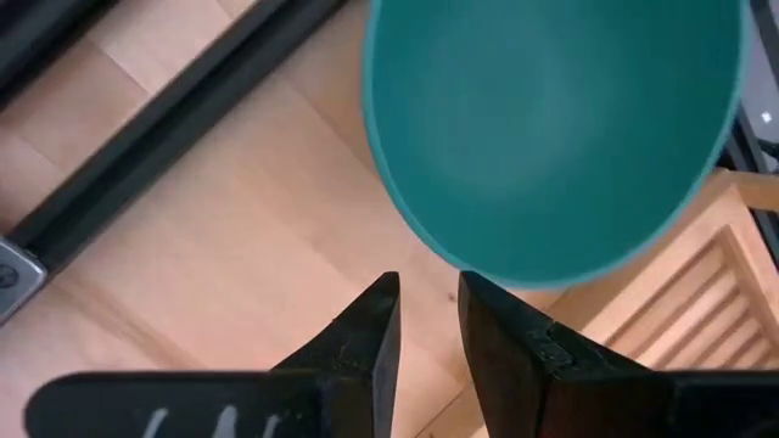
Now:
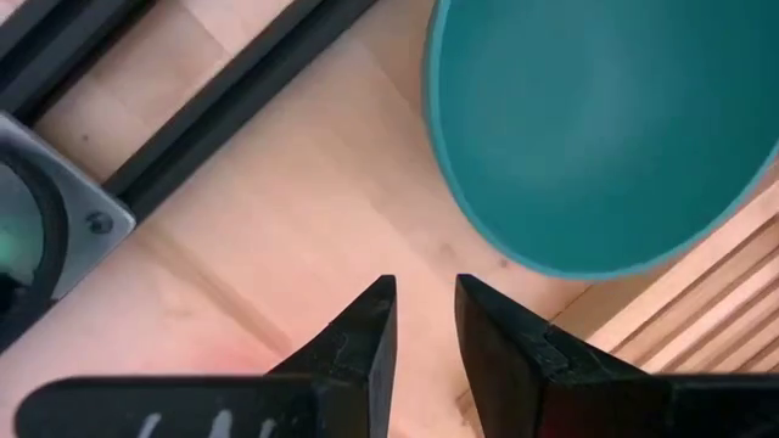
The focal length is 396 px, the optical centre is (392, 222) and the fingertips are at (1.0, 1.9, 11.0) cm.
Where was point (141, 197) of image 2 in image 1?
[54, 246]
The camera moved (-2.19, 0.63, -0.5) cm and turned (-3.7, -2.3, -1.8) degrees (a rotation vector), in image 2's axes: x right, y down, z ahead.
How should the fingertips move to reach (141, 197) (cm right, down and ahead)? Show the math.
Match in image 1: (54, 246)
Lens distortion: small
With the camera's turn undone = (54, 246) rotated by (3.7, 2.3, 1.8) degrees = (81, 210)
Shift in x = 81 − 141 = -60 px
Pixels from centre = 81 − 392 = -311 px
Depth = (focal length × move right − pixels from centre × move ahead) ÷ shift = (396 × (-2.19) − (-311) × (-0.5)) ÷ (-60) = (-867.24 − 155.5) ÷ (-60) = -1022.74 ÷ (-60) = 17.0 cm
Right of the camera = (x − centre x) × depth ÷ focal length = (141 − 392) × 17.0 ÷ 396 = -10.8 cm
Down from the camera = (y − centre y) × depth ÷ focal length = (197 − 222) × 17.0 ÷ 396 = -1.1 cm
Offset = (right, down, depth) − fingertips = (-10.8, -1.1, 17.0) − (1.0, 1.9, 11.0) = (-11.8, -3.0, 6.0) cm
Between the fingers? no
